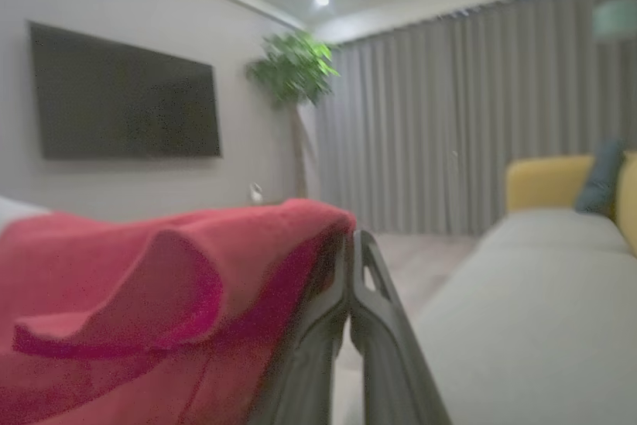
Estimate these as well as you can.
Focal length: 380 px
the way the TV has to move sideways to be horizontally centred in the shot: right.
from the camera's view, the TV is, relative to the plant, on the left.
